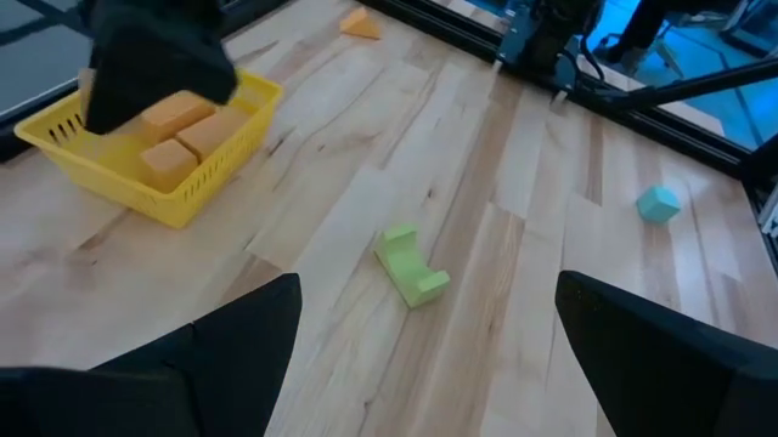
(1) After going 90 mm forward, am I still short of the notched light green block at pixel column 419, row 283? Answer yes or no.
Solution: yes
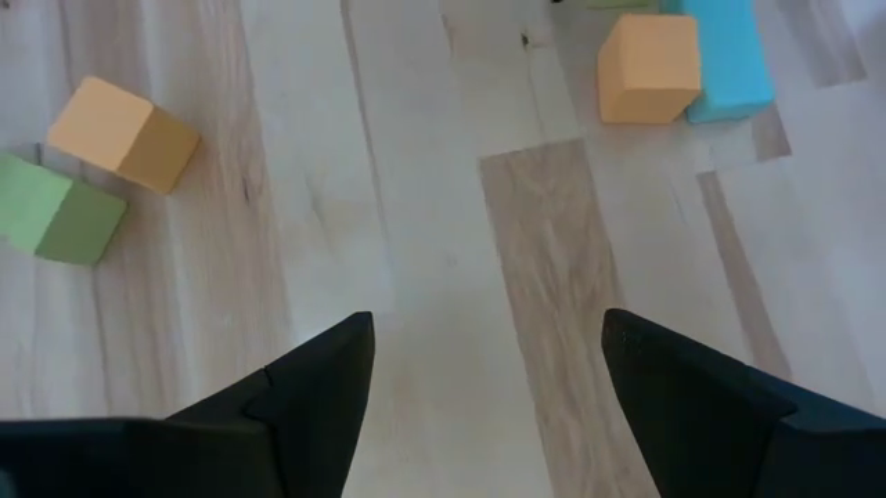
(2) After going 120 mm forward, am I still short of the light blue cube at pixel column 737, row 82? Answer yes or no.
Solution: no
